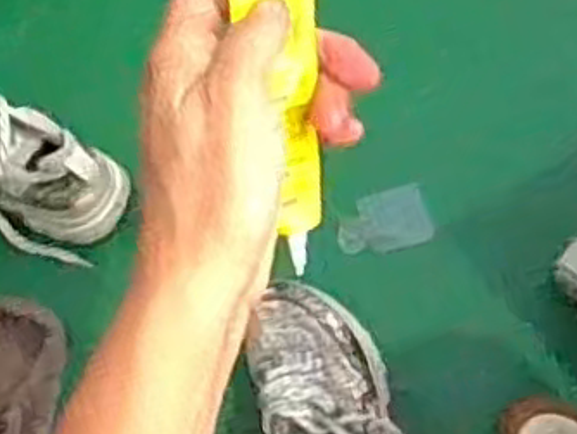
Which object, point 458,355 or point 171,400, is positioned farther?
point 458,355

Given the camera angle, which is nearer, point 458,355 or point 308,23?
point 308,23

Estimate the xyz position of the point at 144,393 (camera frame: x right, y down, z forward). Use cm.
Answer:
(-4.8, 5.8, 34.9)

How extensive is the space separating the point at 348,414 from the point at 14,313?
0.322 m

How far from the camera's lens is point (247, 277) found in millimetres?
369

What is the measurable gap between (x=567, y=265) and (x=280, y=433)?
292mm

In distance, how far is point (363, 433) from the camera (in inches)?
32.22

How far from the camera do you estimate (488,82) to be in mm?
951

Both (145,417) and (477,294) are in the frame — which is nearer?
(145,417)

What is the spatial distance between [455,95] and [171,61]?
2.036 feet

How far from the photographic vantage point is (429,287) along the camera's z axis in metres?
1.002

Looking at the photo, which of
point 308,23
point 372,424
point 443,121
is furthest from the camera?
point 443,121

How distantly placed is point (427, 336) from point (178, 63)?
66.8 centimetres

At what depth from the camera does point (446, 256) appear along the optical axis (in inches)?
39.15

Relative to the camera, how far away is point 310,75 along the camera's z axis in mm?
408

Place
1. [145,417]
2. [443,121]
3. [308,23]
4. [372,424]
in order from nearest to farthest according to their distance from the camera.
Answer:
1. [145,417]
2. [308,23]
3. [372,424]
4. [443,121]

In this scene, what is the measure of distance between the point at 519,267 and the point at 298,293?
0.209m

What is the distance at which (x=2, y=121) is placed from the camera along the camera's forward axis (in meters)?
0.941

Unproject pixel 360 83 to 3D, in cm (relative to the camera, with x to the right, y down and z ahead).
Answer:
(2.8, -5.1, 41.2)

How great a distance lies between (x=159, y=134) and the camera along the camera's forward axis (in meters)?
0.362

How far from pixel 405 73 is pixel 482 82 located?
0.236ft

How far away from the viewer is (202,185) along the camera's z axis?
35.1cm

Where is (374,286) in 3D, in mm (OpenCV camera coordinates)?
(81, 66, 1014)
